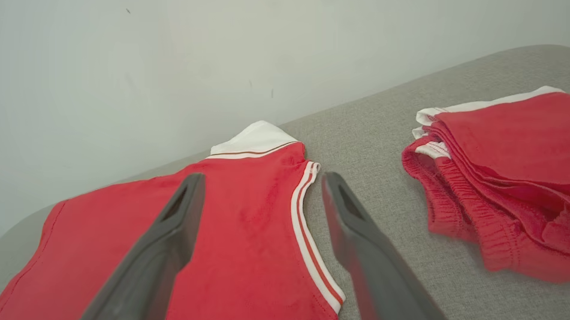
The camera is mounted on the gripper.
| distance the surface at (410,295) to the surface at (545,26) | 665 mm |
| distance from camera to the surface at (545,26) | 502 mm |
| depth reading for the surface at (96,10) | 491 mm |
| the surface at (84,255) / the surface at (256,109) distance | 387 mm |
| depth to the surface at (84,255) | 350 mm |
